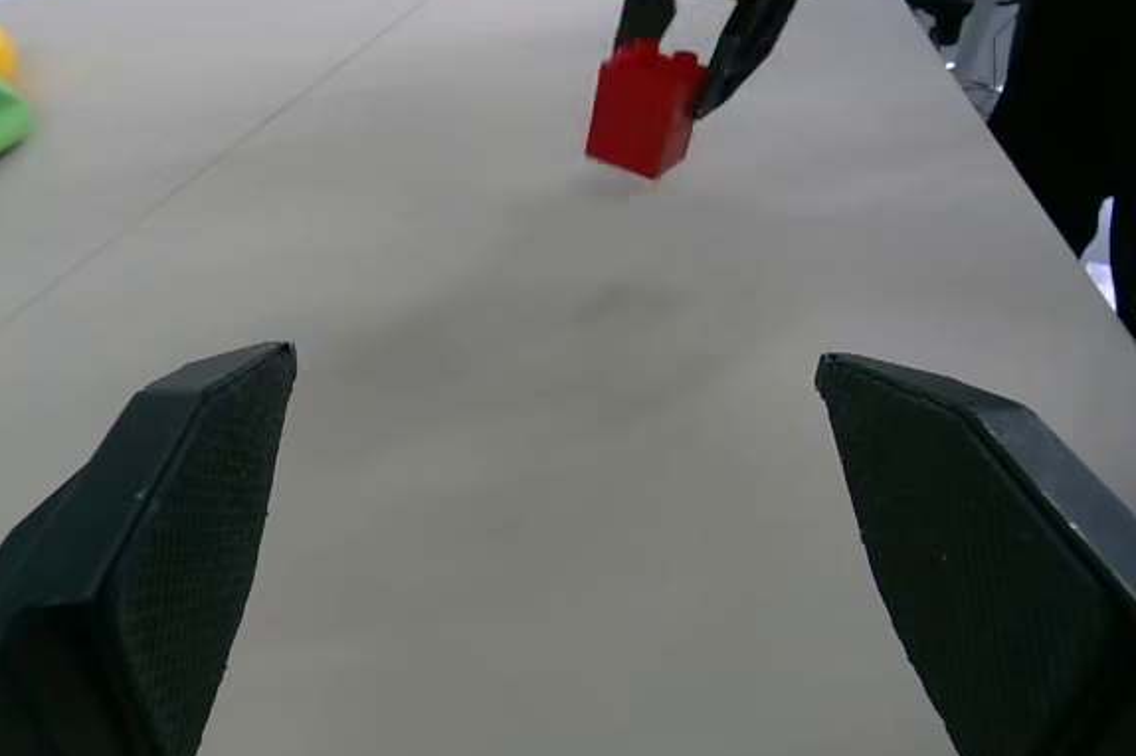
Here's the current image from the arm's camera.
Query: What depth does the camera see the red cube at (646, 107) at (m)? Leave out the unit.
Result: 0.312
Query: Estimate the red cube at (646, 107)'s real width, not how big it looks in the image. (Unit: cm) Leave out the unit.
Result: 4.1
